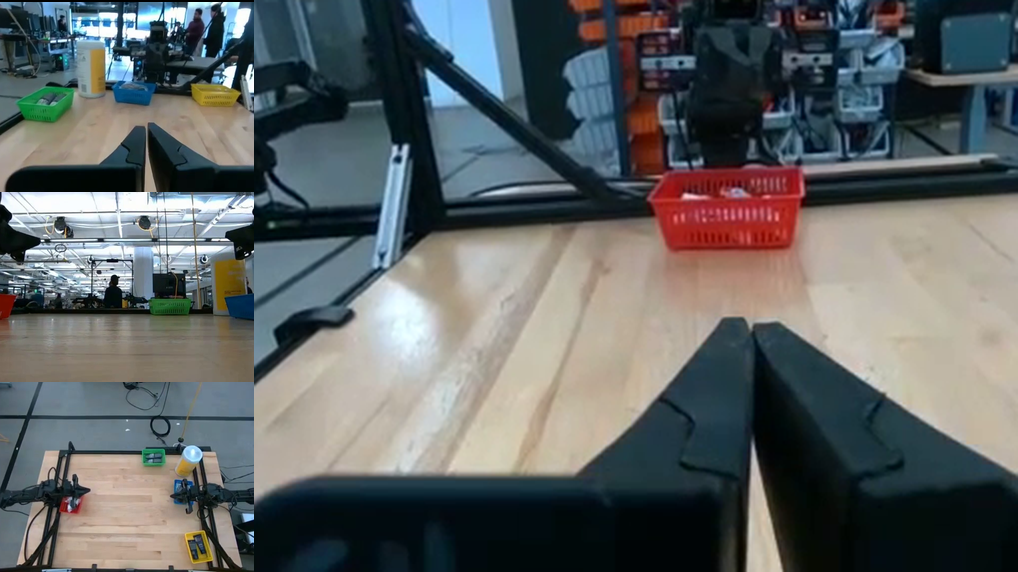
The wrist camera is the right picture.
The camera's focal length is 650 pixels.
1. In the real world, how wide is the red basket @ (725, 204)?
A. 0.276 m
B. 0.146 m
B.
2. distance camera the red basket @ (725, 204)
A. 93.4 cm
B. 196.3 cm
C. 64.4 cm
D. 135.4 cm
C.
